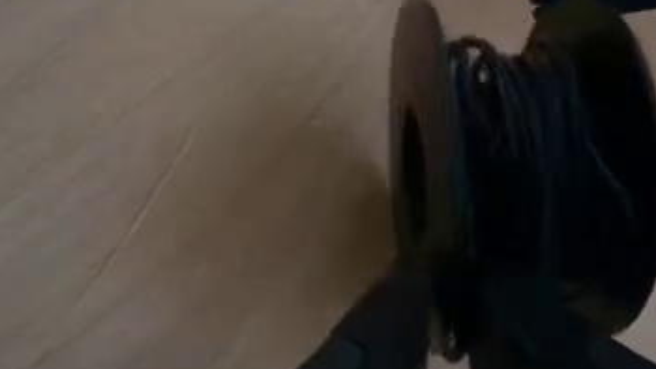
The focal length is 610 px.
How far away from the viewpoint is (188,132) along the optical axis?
0.411ft

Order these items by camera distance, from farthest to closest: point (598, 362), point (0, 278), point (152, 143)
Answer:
1. point (152, 143)
2. point (0, 278)
3. point (598, 362)

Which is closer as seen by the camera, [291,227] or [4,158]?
[4,158]

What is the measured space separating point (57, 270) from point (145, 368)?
2.2cm

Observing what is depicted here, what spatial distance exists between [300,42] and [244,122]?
1.14 inches

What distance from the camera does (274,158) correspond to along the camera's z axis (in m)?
0.136

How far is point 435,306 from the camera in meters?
0.095

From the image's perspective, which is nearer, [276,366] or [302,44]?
[276,366]

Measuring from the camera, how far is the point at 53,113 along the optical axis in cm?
11.0

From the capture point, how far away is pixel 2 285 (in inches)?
3.90

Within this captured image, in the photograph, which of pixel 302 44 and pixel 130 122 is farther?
pixel 302 44

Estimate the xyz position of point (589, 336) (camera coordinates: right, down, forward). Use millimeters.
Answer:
(31, 18, 70)

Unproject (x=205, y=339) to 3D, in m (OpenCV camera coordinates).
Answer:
(-0.022, 0.029, 0.116)

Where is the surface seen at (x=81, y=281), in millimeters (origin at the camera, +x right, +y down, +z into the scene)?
(-41, 16, 106)

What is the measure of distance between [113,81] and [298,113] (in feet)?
0.138

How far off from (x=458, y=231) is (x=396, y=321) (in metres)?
0.020

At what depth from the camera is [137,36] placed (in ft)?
0.406

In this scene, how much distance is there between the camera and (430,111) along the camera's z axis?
3.99 inches

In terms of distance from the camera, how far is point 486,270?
0.306ft

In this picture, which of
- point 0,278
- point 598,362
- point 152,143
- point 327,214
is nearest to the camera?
point 598,362

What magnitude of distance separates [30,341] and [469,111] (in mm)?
79

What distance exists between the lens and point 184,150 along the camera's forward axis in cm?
12.4

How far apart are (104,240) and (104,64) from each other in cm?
3.3
